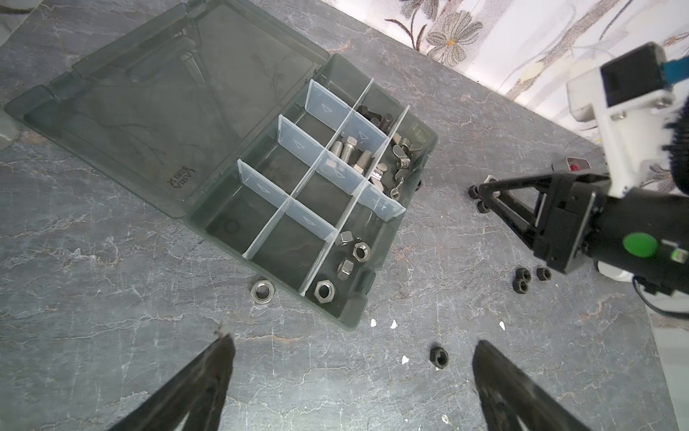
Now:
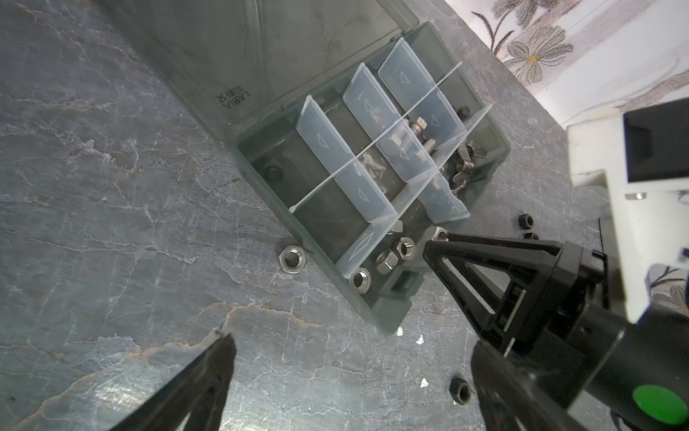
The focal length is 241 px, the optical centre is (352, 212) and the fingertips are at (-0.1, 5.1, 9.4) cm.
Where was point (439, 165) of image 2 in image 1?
[368, 176]
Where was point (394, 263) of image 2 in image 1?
[350, 268]
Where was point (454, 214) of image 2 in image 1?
[395, 211]
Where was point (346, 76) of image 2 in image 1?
[274, 124]
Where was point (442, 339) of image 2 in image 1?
[414, 318]
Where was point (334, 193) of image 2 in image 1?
[289, 225]
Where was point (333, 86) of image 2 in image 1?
[267, 134]
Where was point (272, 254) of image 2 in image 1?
[246, 292]
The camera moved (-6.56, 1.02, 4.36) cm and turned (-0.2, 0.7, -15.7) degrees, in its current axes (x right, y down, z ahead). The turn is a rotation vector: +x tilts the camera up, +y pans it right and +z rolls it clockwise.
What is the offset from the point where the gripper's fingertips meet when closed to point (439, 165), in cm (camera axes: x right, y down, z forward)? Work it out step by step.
Match in image 1: (368, 176)
Lens distortion: small
Corrected for the turn = (368, 176) rotated by (0.2, -0.7, 15.7) degrees = (374, 180)
Parallax in x = 374 - 439 = -65 px
Pixels from centre = 374 - 352 = 22 px
Depth = (focal length · move right - pixels from centre · move ahead) / parallax = (241 · (-6.56) - 22 · 4.36) / (-65) = (-1580.96 - 95.92) / (-65) = -1676.88 / (-65) = 25.8 cm
Right of the camera ≈ 9.4 cm
Down from the camera ≈ -4.7 cm
Offset = (right, down, depth) - fingertips = (9.4, -4.7, 25.8) - (-0.1, 5.1, 9.4) = (9.5, -9.8, 16.4) cm
Would the fingertips close on that exact spot? no
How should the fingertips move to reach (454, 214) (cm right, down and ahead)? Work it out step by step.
Match in image 1: (395, 211)
Lens distortion: small
Corrected for the turn = (395, 211) rotated by (0.2, -0.7, 15.7) degrees = (391, 221)
Parallax in x = 391 - 454 = -63 px
Pixels from centre = 391 - 352 = 39 px
Depth = (focal length · move right - pixels from centre · move ahead) / parallax = (241 · (-6.56) - 39 · 4.36) / (-63) = (-1580.96 - 170.04) / (-63) = -1751 / (-63) = 27.8 cm
Right of the camera = (x - centre x) · depth / focal length = (454 - 352) · 27.8 / 241 = 11.8 cm
Down from the camera = (y - centre y) · depth / focal length = (214 - 212) · 27.8 / 241 = 0.2 cm
Offset = (right, down, depth) - fingertips = (11.8, 0.2, 27.8) - (-0.1, 5.1, 9.4) = (11.9, -4.9, 18.4) cm
Would the fingertips close on that exact spot? no
